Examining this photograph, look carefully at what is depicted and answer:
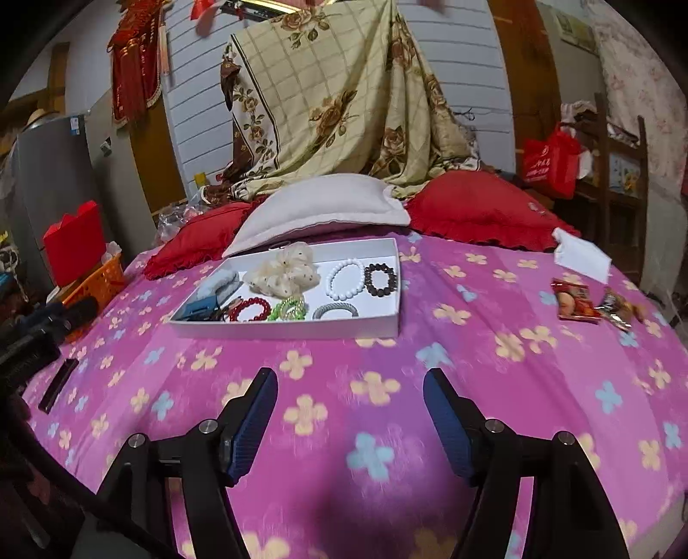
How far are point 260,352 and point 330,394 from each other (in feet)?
0.37

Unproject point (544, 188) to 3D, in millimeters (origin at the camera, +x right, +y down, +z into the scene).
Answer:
(827, -489, 795)

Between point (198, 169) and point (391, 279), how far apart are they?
53.14 inches

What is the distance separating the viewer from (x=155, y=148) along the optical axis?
1.02 metres

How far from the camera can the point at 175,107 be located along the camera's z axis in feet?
2.99

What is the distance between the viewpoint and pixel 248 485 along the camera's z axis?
0.557 feet

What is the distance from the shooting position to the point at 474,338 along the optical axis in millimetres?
261

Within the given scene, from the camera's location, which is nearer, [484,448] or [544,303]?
[484,448]

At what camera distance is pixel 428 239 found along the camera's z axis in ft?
1.59

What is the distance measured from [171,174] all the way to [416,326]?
5.128ft

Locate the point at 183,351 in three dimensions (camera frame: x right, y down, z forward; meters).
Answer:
(-0.236, 0.066, 0.329)

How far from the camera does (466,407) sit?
80mm

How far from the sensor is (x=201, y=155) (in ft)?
3.60

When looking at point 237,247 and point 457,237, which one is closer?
point 457,237

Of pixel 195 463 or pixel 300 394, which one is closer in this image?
pixel 195 463

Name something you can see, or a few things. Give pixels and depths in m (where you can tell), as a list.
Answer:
- grey band [336, 311]
- white shallow tray [284, 331]: 0.315 m
- dark bead bracelet [381, 280]
- cream scrunchie [286, 271]: 0.402 m
- blue hair clip [199, 308]: 0.369 m
- green coil tie [289, 308]

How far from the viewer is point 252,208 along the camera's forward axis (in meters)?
0.62

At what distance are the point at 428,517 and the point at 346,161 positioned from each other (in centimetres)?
99.8
